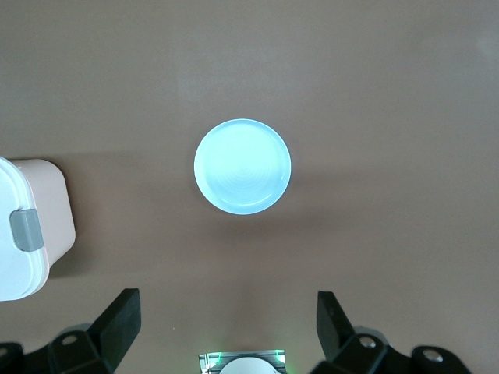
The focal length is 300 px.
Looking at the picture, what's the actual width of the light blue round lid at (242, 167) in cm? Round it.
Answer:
about 18 cm
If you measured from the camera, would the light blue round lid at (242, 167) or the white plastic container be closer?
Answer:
the white plastic container
